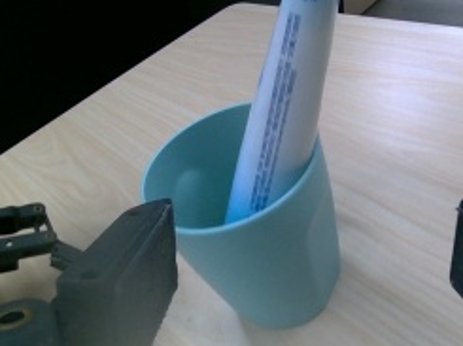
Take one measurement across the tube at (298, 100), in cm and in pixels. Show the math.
Real size ≈ 2.3 cm
Edge pixels: (258, 90), (321, 106)
Size in pixels = √((321 − 258)² + (106 − 90)²) = 65 px
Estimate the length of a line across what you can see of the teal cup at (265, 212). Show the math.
Real size ≈ 7.4 cm
Edge pixels: (190, 262), (327, 172)
Size in pixels = √((327 − 190)² + (262 − 172)²) = 164 px
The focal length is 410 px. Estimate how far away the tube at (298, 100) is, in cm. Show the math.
Distance = focal length × real size / size in pixels = 410 × 2.3 / 65 = 14.5 cm
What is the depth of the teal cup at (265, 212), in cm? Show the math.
Distance = focal length × real size / size in pixels = 410 × 7.4 / 164 = 18.5 cm
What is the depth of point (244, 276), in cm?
18.7
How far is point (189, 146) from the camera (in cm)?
22.1
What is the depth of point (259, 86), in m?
0.149
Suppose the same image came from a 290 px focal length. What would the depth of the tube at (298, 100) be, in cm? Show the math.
Distance = focal length × real size / size in pixels = 290 × 2.3 / 65 = 10.3 cm
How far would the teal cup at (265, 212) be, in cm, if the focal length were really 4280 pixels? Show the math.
Distance = focal length × real size / size in pixels = 4280 × 7.4 / 164 = 193.1 cm
